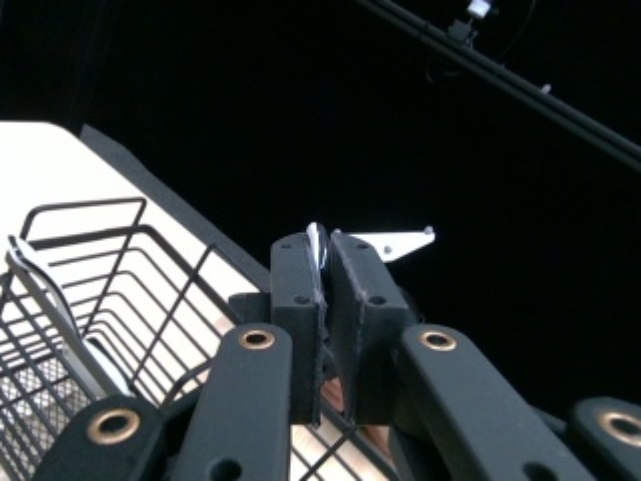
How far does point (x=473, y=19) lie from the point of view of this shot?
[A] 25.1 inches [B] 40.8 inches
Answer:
[B] 40.8 inches
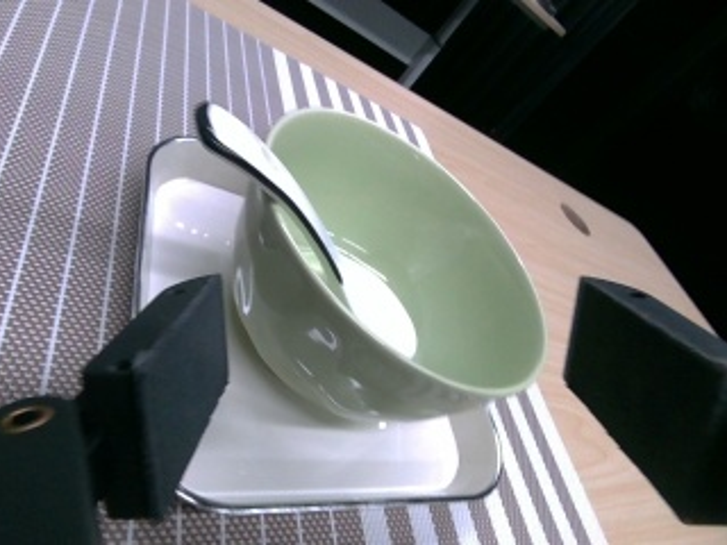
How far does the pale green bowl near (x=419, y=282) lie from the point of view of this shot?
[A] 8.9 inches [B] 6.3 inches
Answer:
[A] 8.9 inches
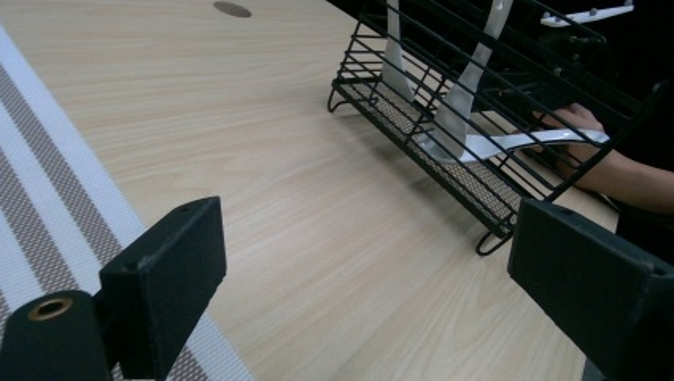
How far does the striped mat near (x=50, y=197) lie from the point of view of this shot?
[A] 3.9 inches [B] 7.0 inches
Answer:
[B] 7.0 inches
